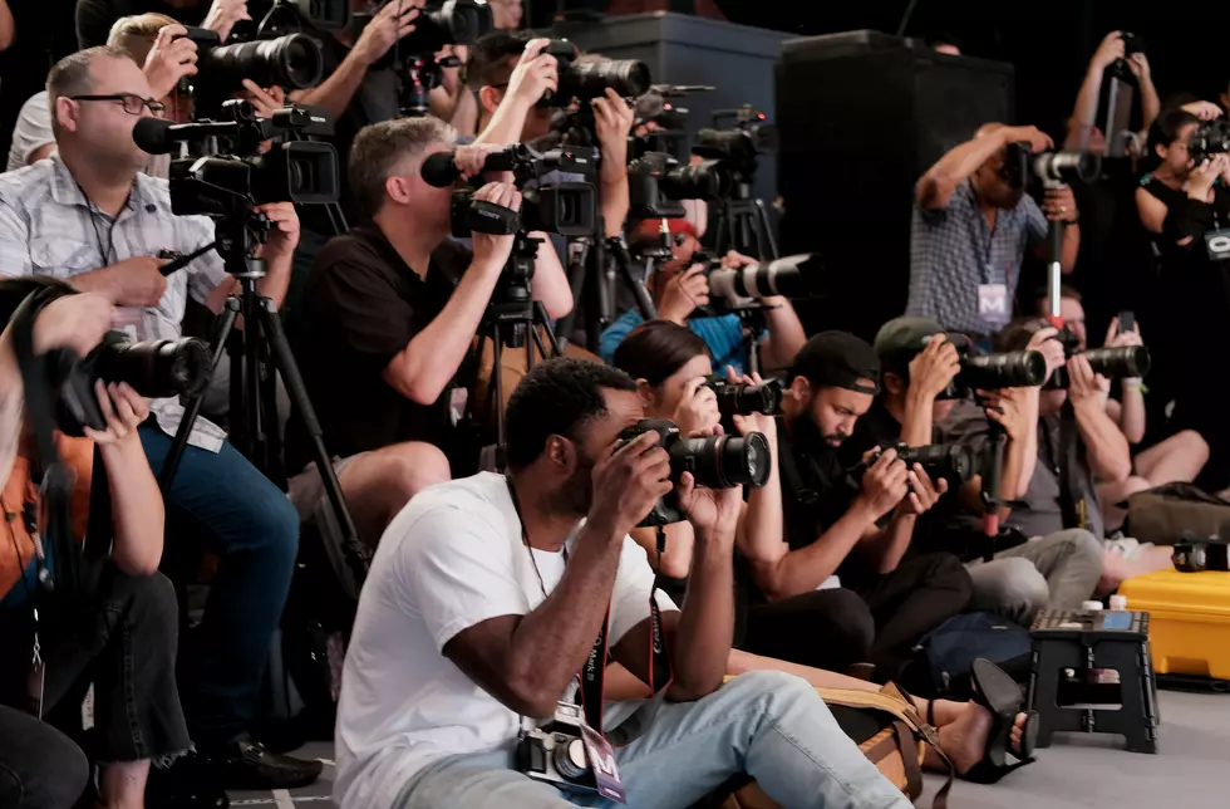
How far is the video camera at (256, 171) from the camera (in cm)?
296.7
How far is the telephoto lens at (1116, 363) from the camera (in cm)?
446.1
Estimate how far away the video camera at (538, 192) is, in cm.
340.6
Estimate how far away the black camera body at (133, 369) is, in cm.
216.2
